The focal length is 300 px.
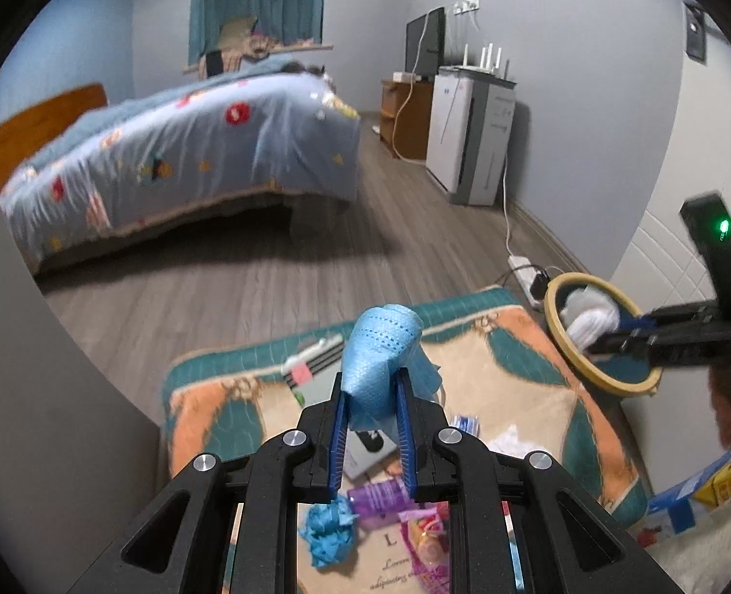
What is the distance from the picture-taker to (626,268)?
0.51 metres

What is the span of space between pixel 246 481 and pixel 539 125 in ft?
4.31

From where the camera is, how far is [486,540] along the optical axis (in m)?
0.04

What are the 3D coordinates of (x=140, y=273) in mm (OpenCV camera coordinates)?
(-816, -91, 849)

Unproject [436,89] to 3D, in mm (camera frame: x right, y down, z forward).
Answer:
(327, -986, 1135)

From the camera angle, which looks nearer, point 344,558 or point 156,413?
point 344,558

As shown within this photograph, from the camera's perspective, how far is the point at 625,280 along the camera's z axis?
0.52 metres

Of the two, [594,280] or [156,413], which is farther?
[156,413]

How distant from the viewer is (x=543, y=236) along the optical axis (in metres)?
1.00

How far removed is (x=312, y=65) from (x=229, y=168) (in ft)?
2.19

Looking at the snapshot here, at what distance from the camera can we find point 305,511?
22.7 cm

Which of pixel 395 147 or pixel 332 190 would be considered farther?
pixel 395 147

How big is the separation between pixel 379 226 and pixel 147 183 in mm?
836

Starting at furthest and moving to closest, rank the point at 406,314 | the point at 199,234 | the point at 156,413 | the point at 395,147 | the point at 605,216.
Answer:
1. the point at 395,147
2. the point at 199,234
3. the point at 605,216
4. the point at 156,413
5. the point at 406,314

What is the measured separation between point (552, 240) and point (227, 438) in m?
1.16

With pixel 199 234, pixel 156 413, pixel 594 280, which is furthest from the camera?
pixel 199 234

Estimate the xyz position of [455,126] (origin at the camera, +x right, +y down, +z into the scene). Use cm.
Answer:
(36.7, -71.5, 105.4)

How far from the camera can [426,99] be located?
141.6 centimetres

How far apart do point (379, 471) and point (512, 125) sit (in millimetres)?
1385

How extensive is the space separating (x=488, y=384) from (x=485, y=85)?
111.8 cm

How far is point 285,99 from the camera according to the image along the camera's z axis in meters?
0.69

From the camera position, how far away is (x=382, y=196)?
1257mm

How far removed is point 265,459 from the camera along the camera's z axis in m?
0.07
